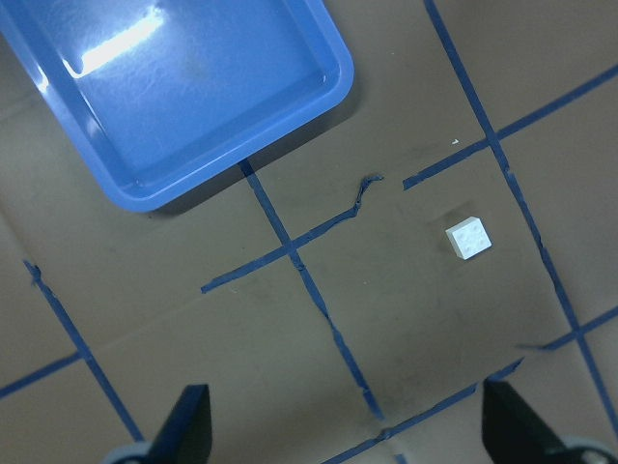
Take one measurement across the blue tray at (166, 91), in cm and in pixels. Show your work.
True size ≈ 25.9 cm
Edges: (49, 105), (333, 105)
Apparent size = 333 - 49 = 284 px
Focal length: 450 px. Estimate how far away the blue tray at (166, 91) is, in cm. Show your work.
Distance = focal length × true size / apparent size = 450 × 25.9 / 284 = 41.0 cm
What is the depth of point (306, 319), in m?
0.476
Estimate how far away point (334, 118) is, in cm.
45.2
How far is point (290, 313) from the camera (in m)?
0.474
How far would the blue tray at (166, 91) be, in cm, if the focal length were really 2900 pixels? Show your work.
Distance = focal length × true size / apparent size = 2900 × 25.9 / 284 = 264.5 cm
